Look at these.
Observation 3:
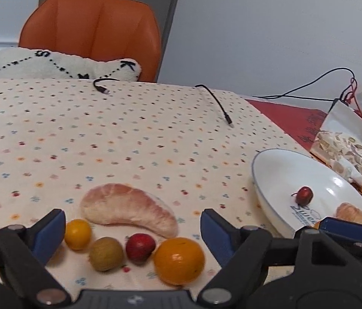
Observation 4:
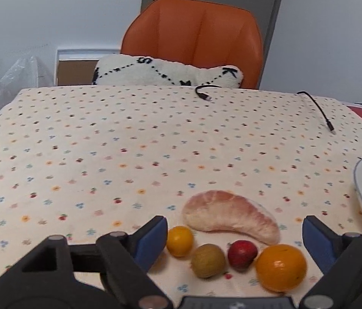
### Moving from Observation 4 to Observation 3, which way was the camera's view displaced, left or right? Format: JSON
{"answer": "right"}

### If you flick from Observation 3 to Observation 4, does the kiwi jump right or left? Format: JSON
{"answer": "right"}

